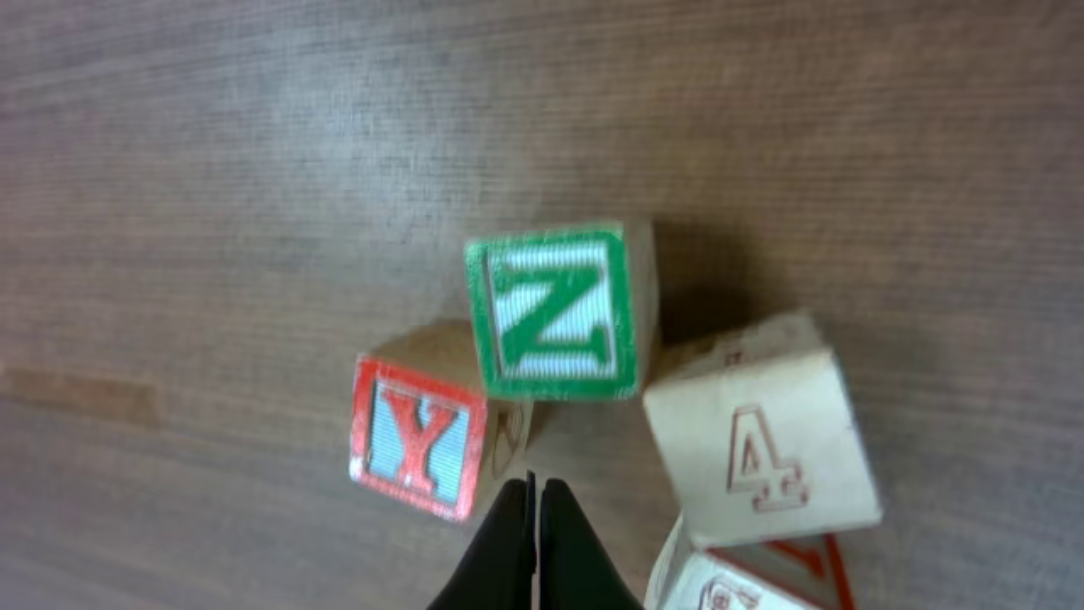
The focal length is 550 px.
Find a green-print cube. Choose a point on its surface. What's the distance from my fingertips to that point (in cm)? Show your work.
Where the fingertips would meet: pixel (535, 505), depth ≈ 9.5 cm
Green-print cube: pixel (563, 282), depth ≈ 9.4 cm
Ahead = object depth − fingertip depth = 9.4 − 9.5 = -0.1 cm
Right of the fingertips ≈ 0.5 cm
Down from the fingertips ≈ -3.9 cm
Total distance = √(ahead² + right² + down²) = √((-0.1)² + 0.5² + (-3.9)²) = 3.9 cm
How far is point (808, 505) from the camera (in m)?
0.087
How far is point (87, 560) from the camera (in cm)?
21.8
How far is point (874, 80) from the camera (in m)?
0.098
